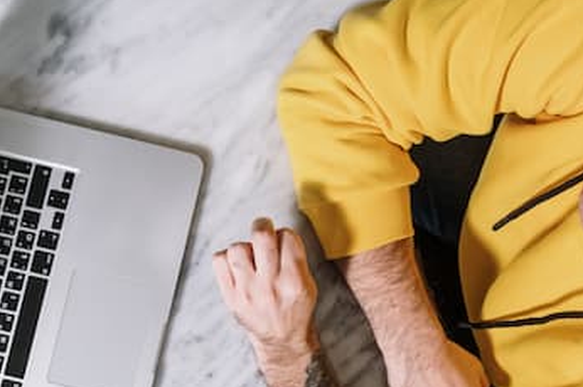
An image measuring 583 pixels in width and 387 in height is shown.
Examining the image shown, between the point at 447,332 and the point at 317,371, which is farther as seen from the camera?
the point at 447,332

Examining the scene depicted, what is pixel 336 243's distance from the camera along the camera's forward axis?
2.75 feet

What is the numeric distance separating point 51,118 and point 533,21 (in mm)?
429

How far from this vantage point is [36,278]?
80cm

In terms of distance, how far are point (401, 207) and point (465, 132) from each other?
0.30 feet

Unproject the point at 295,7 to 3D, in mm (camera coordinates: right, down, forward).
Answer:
(3, -173, 857)

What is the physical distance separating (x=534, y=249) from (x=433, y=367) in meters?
0.14

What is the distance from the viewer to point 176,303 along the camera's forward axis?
82 cm

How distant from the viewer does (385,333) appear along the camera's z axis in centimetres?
84

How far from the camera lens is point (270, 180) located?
0.85 metres

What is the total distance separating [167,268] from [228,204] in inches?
3.3

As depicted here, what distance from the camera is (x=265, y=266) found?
30.7 inches

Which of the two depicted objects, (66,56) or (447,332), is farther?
(447,332)

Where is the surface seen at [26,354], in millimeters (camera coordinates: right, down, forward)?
(-237, 144, 791)

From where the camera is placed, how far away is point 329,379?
0.81 m

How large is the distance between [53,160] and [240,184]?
17 cm

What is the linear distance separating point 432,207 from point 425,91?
0.29 metres

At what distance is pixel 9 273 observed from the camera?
0.80 meters

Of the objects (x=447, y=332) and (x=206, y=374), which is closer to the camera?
(x=206, y=374)

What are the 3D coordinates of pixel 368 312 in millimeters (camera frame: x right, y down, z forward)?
(71, 111, 845)

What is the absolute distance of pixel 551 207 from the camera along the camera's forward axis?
2.74ft
